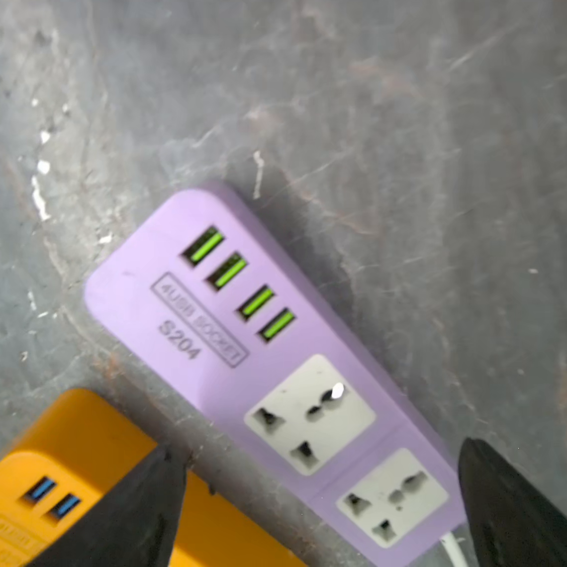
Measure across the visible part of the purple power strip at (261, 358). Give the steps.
True size ≈ 15.9 cm
Edge pixels: (138, 227), (435, 544)
Size in the image = √((435 - 138)² + (544 - 227)²) = 434 px
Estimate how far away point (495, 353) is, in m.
0.155
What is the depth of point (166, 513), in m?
0.086
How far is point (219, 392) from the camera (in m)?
0.110
